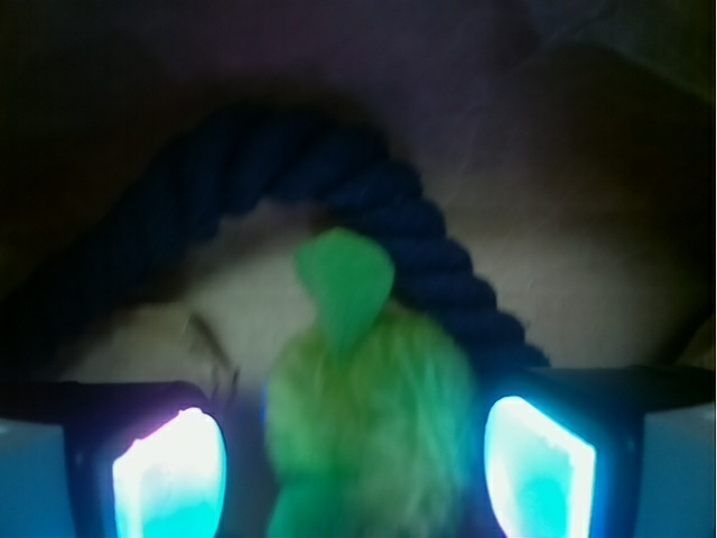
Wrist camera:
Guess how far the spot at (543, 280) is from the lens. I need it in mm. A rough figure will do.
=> around 98 mm
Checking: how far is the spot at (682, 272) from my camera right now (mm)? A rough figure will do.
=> around 97 mm
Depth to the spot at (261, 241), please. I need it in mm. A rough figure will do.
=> around 99 mm
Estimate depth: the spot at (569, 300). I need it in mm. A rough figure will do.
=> around 97 mm
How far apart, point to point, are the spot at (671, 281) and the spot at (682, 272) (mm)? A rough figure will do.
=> around 5 mm
